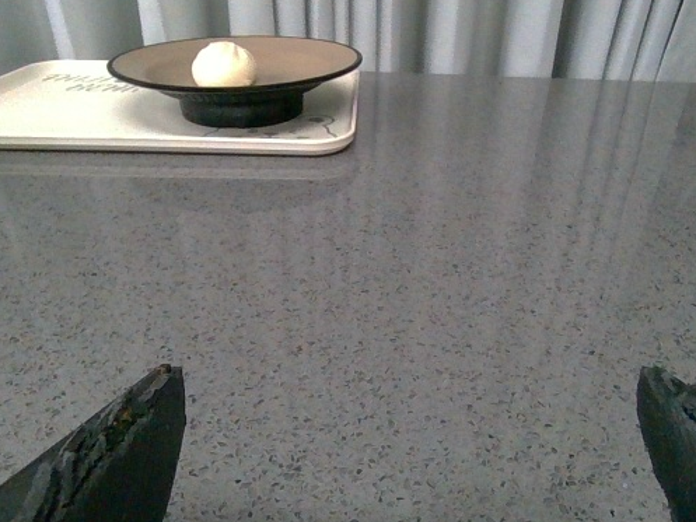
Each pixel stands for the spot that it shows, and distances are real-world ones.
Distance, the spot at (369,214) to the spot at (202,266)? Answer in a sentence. The Euclidean distance from the spot at (369,214) to the spot at (202,266) measures 0.109m.
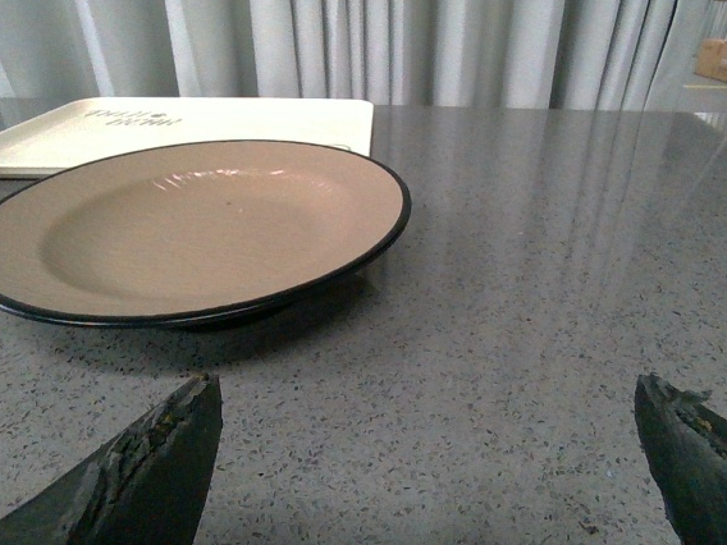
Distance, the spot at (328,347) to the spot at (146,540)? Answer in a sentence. The Euclidean distance from the spot at (328,347) to the spot at (146,540) measures 0.167m.
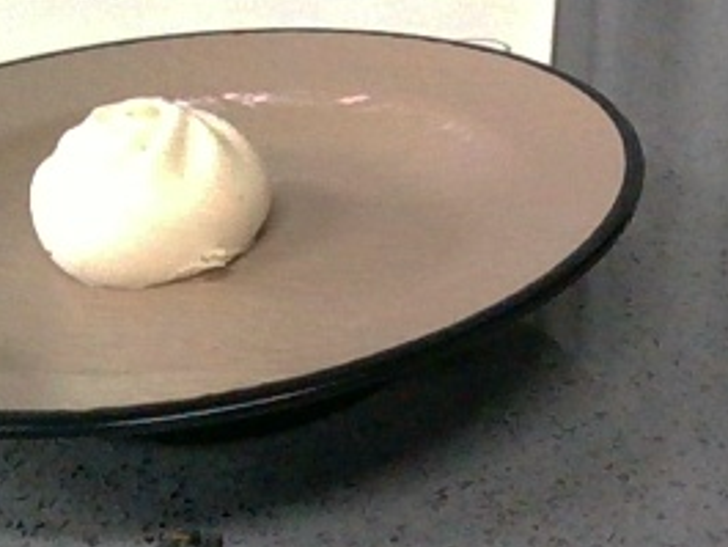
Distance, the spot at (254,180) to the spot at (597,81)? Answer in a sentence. The Euclidean distance from the spot at (254,180) to the spot at (597,81) measures 0.225m.
